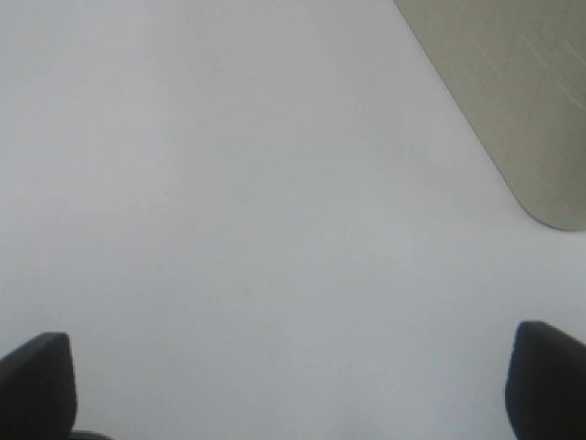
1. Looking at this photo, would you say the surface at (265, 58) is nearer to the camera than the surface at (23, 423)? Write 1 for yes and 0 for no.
0
